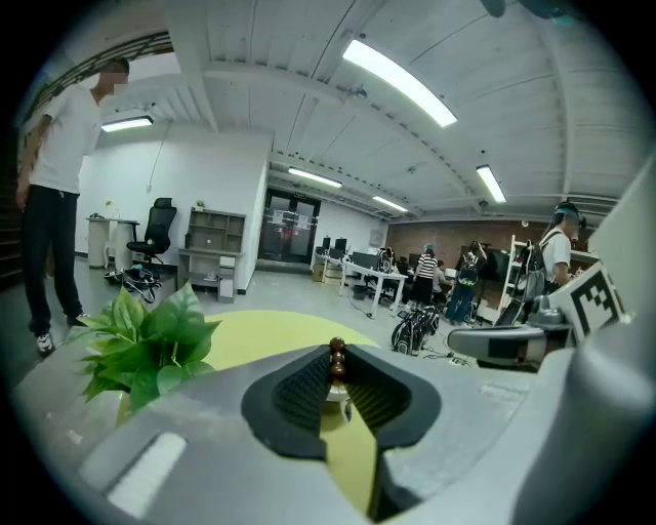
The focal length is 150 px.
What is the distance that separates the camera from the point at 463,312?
7.853 ft

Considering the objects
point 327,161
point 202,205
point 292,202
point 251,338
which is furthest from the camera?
point 292,202

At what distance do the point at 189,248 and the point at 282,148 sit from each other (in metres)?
2.461

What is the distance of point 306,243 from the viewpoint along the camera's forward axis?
480.3 centimetres

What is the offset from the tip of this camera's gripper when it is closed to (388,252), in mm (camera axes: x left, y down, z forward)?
(-900, -243, 2217)

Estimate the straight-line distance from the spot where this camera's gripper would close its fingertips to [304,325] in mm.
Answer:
447

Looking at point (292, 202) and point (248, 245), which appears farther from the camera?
point (292, 202)

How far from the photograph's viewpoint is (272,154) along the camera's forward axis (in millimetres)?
2709

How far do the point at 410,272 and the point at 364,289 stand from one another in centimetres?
143.4

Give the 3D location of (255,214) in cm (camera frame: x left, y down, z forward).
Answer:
(131.5, -87.8, 248.6)

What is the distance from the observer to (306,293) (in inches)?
119.82

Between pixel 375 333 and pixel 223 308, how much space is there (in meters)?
2.045

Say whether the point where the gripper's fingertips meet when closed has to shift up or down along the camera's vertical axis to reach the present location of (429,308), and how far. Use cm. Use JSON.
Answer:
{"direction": "down", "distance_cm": 59.4}

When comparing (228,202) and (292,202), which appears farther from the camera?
(292,202)

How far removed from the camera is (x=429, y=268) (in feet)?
8.918

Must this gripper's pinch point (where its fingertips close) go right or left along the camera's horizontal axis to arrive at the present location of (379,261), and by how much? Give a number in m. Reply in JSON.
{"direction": "right", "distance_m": 0.746}

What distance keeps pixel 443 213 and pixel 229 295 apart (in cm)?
525.8

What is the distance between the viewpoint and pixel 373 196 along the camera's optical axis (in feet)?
11.890

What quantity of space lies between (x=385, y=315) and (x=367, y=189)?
295.6 centimetres

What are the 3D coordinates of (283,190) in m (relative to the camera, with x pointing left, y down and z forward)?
(1.423, -2.245, 4.273)

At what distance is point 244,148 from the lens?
196.5 cm

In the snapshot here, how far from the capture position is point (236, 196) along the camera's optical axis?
2.066m

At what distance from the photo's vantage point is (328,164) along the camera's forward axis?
3017 millimetres

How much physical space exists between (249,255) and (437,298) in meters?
4.187

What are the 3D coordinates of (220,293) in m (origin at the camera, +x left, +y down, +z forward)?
(1.540, 0.406, 1.886)

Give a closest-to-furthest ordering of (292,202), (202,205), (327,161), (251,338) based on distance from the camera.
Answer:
(251,338)
(202,205)
(327,161)
(292,202)

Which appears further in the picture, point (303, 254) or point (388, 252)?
point (303, 254)
